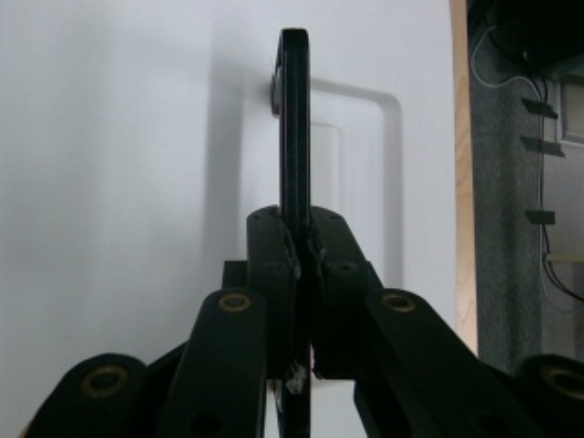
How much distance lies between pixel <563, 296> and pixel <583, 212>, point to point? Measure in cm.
32.1cm
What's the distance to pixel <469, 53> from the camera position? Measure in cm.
131.5cm
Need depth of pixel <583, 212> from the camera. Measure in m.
1.512m
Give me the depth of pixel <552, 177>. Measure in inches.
57.1in
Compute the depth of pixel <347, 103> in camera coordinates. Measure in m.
0.226m
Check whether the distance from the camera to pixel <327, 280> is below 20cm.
yes
